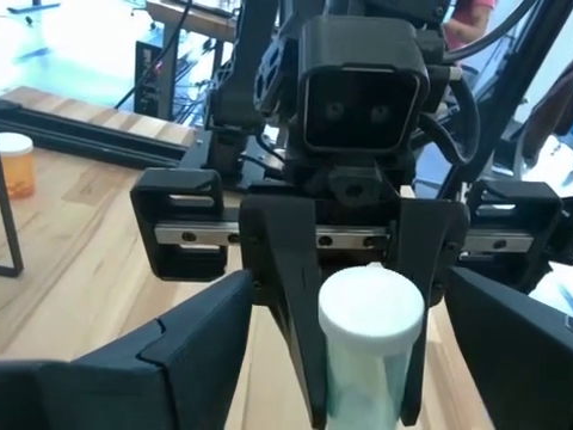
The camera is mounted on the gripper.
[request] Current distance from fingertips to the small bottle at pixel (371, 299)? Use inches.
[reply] 0.5
